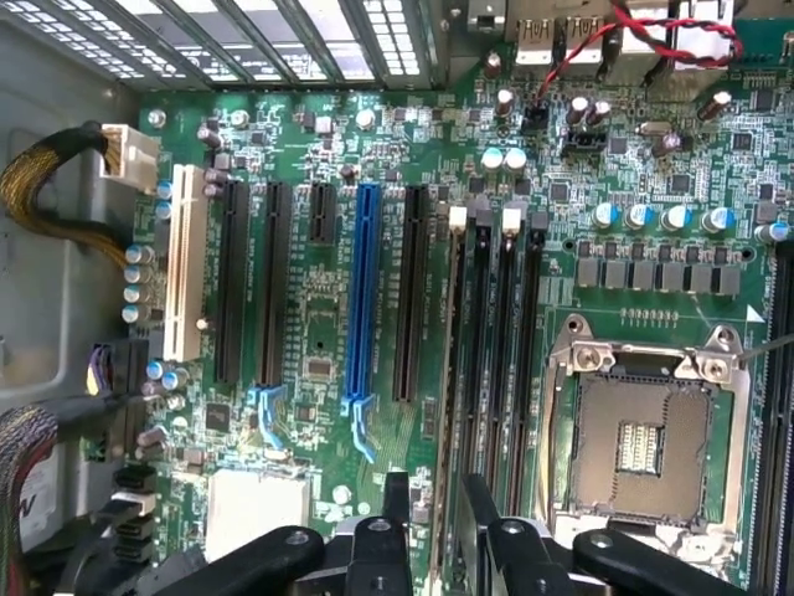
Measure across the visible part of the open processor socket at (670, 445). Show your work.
Actual span: about 7.7 cm
Endpoints: (542, 436), (745, 451)
Span in pixels = sqrt((745 - 542)^2 + (451 - 436)^2) = 204 px
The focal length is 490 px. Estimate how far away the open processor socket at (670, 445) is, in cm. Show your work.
Depth = focal length * actual span / span in pixels = 490 * 7.7 / 204 = 18.5 cm
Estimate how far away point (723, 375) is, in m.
0.184
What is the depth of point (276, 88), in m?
0.219
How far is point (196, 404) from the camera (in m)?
0.228
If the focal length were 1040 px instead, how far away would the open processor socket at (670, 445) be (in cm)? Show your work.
Depth = focal length * actual span / span in pixels = 1040 * 7.7 / 204 = 39.3 cm
